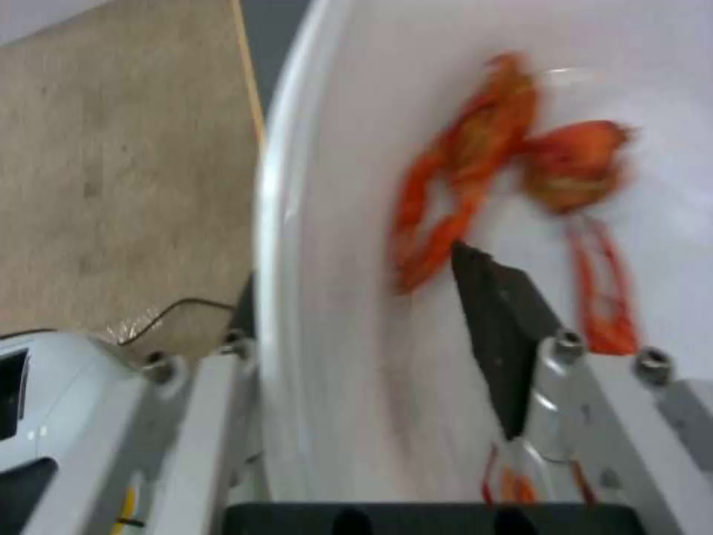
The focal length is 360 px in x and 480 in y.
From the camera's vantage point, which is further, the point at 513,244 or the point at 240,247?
the point at 240,247

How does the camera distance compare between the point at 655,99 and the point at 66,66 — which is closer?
the point at 655,99

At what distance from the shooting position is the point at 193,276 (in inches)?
37.43

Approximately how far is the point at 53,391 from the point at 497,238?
77.6cm

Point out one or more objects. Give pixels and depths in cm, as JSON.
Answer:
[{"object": "crayfish scraps", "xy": [476, 157], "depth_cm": 16.4}]

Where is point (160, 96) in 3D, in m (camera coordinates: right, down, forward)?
(-0.608, -0.395, 1.106)

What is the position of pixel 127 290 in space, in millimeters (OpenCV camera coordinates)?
(-607, 47, 947)

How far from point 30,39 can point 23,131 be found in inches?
10.88

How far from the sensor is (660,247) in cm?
16.1

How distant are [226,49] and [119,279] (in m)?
0.618

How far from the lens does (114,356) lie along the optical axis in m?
0.705

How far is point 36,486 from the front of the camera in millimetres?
547

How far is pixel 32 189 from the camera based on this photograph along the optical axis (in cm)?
103.3

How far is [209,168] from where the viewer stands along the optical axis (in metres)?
1.033

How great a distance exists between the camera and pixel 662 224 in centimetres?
16.2

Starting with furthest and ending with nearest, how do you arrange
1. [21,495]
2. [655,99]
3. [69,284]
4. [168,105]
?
[168,105] → [69,284] → [21,495] → [655,99]

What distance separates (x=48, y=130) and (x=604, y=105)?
141.8 centimetres

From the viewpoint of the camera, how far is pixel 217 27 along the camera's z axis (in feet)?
3.835
